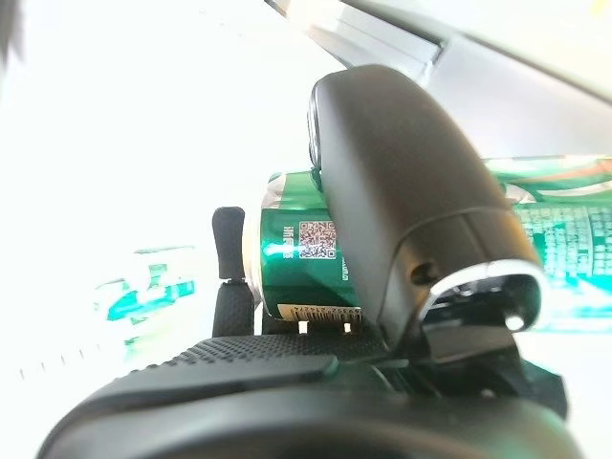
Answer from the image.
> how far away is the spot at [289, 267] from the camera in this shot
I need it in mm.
86 millimetres
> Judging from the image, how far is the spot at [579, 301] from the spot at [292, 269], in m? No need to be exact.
0.08 metres
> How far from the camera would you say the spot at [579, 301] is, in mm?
76 millimetres
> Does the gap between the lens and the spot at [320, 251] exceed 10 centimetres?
no
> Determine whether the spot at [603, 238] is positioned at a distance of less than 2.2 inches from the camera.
no
